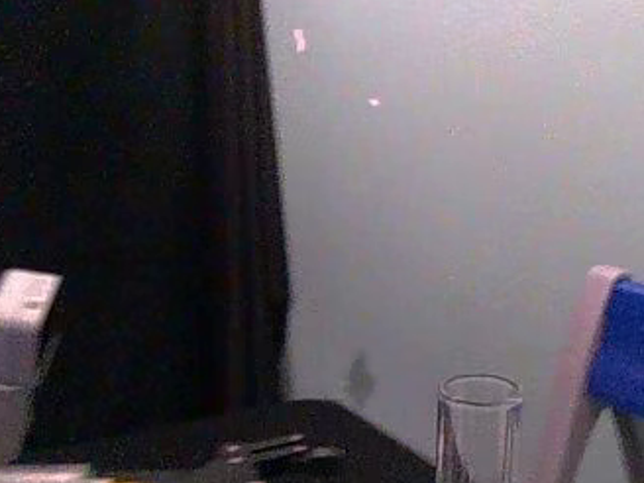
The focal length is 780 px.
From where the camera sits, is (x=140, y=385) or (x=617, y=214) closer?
(x=617, y=214)

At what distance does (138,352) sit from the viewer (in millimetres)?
1055

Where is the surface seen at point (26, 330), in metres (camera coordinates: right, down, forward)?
(-0.130, 0.041, 0.365)

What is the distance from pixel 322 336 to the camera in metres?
1.009

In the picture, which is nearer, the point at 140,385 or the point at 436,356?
the point at 436,356

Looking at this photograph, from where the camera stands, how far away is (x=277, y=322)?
3.611 ft

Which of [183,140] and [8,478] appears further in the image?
[183,140]

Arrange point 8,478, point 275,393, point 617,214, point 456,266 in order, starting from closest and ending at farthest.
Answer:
point 8,478, point 617,214, point 456,266, point 275,393

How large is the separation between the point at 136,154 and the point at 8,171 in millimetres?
147

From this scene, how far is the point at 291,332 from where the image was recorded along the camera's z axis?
43.23 inches

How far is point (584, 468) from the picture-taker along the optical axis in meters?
0.595

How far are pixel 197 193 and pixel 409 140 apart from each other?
1.244ft

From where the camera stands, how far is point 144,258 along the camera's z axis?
1048 mm

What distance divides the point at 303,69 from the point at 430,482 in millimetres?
525

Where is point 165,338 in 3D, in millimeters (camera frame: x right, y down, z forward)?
(-205, 131, 1069)

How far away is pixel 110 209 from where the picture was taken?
102.5 cm

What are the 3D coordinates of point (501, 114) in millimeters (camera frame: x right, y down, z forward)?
(154, -109, 655)

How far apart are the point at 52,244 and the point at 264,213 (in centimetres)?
26.3

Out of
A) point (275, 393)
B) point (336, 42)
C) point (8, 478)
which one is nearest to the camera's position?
point (8, 478)

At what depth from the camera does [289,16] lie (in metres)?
1.007

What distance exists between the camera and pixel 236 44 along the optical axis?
105.2cm

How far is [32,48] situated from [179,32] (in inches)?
6.92

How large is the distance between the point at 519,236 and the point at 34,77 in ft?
2.058
